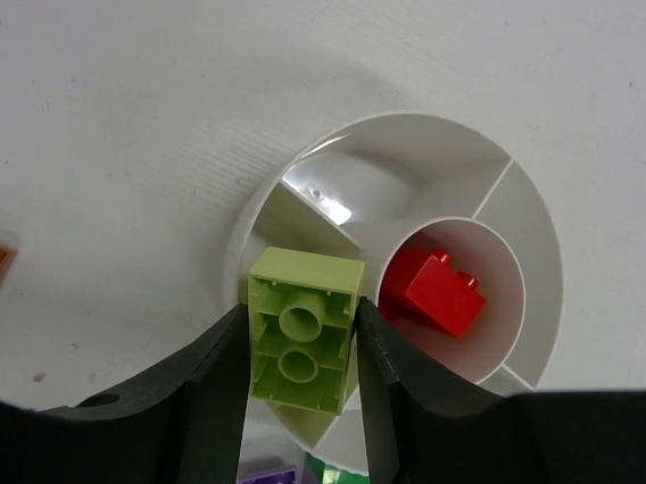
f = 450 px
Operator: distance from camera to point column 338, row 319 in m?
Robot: 0.132 meters
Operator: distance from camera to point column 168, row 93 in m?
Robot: 0.241 meters
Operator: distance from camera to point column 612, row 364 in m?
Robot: 0.339 meters
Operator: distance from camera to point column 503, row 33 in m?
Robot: 0.306 meters
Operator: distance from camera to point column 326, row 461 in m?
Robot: 0.170 meters
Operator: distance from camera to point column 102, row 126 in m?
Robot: 0.231 meters
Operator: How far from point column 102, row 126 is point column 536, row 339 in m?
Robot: 0.240 meters
